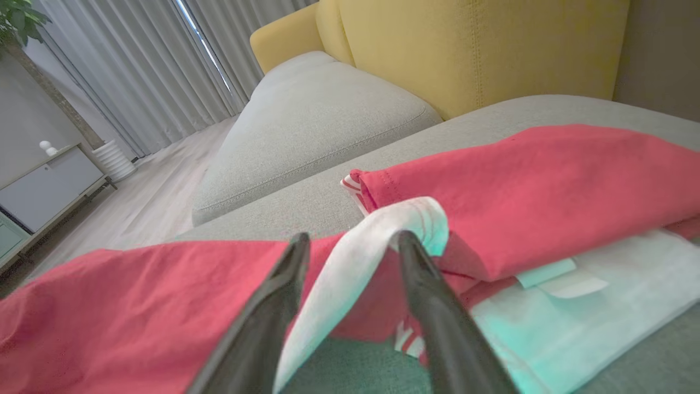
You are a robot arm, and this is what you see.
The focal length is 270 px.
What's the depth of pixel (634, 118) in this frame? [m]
0.24 m
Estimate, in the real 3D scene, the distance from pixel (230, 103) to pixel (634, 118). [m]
3.71 m
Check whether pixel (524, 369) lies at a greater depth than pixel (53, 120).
no
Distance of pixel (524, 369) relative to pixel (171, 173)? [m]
2.64 m
